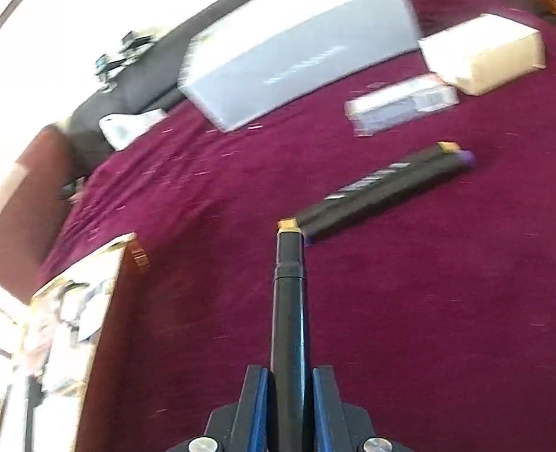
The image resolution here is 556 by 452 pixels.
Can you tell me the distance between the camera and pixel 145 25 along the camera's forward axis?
1447 millimetres

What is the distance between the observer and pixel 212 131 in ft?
1.689

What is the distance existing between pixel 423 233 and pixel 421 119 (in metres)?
0.131

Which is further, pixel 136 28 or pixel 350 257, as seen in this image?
pixel 136 28

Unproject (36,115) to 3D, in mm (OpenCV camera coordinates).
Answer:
(-1333, -678, 1655)

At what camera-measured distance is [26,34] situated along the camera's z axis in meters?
1.330

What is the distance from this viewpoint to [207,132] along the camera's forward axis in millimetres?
522

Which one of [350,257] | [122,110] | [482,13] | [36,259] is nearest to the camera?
[350,257]

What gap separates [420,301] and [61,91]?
2.014 metres

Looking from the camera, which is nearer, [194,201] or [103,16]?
[194,201]

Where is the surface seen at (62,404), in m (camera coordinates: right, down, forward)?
(-0.225, 0.172, 0.294)

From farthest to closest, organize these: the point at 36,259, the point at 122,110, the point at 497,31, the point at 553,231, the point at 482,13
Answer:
the point at 122,110 > the point at 36,259 > the point at 482,13 > the point at 497,31 > the point at 553,231

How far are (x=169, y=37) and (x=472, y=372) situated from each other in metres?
1.613

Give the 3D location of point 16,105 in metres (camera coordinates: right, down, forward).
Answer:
(-1.448, -0.748, 1.585)

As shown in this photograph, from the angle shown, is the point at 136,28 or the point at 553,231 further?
the point at 136,28

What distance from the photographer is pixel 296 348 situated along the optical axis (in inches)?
4.84

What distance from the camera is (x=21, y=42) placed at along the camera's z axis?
1353mm

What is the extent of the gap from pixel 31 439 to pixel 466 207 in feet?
1.590

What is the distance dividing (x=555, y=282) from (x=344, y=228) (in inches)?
5.93

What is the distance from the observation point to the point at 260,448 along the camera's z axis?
0.081 metres

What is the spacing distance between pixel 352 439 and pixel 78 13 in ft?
6.314

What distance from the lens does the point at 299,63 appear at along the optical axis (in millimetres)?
403

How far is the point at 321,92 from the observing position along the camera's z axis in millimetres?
426
